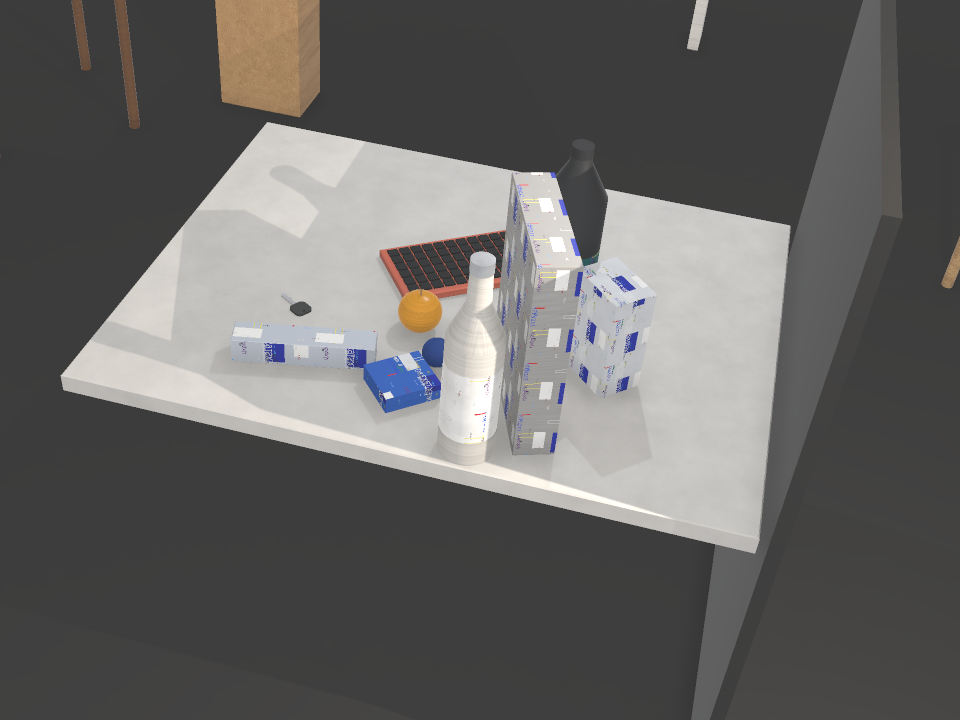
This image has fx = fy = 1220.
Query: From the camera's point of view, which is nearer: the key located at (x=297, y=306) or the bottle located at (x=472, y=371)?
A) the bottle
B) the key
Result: A) the bottle
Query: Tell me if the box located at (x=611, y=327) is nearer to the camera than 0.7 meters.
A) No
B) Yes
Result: A) No
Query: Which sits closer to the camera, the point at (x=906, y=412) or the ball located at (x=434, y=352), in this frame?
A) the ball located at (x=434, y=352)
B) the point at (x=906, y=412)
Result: A) the ball located at (x=434, y=352)
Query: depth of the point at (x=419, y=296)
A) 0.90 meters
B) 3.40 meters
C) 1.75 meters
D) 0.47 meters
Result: C) 1.75 meters
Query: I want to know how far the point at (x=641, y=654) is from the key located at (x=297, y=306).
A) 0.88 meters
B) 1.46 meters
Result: A) 0.88 meters
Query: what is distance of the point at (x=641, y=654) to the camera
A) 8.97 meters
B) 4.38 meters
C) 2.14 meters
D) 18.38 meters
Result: C) 2.14 meters
